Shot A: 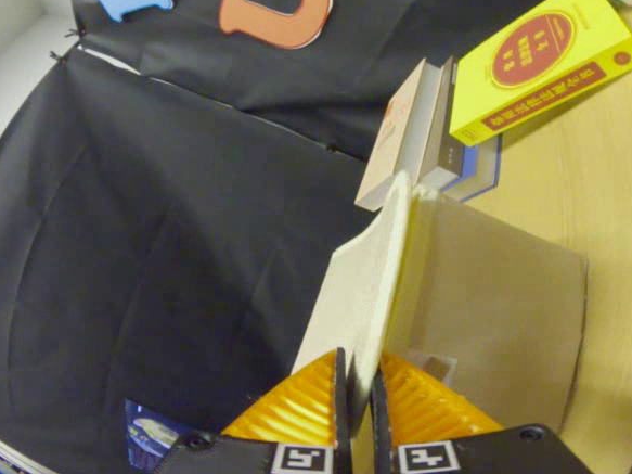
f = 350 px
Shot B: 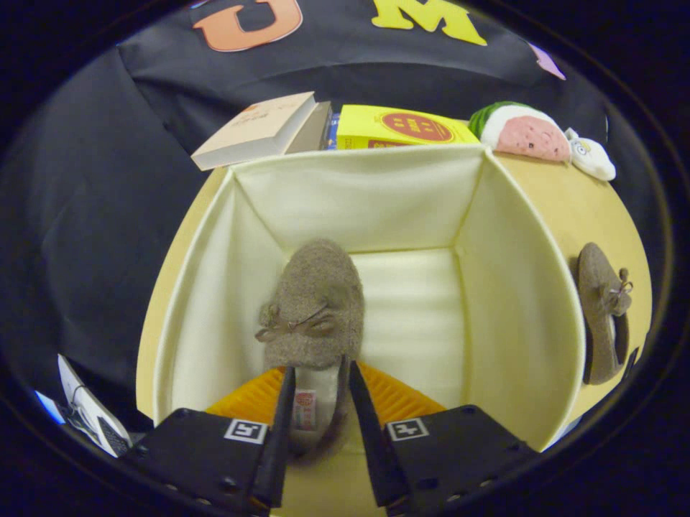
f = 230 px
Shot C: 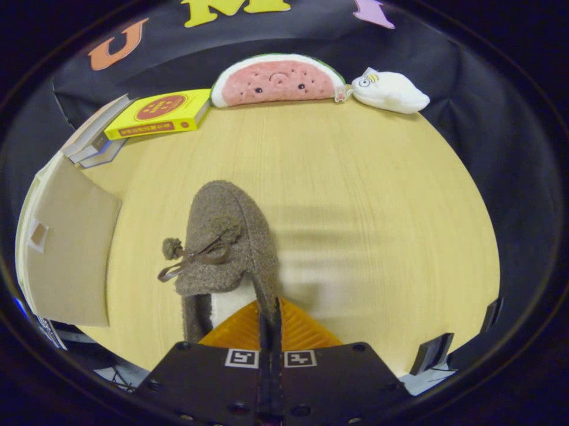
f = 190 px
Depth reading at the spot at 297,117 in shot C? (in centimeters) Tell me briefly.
About 33.6 cm.
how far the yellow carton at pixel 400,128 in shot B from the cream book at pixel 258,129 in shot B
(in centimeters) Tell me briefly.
Somewhere around 23.0 cm.
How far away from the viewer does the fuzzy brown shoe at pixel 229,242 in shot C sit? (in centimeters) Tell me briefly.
About 14.3 cm.
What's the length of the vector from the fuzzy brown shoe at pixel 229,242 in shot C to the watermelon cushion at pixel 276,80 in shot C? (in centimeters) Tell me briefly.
Estimated: 37.5 cm.
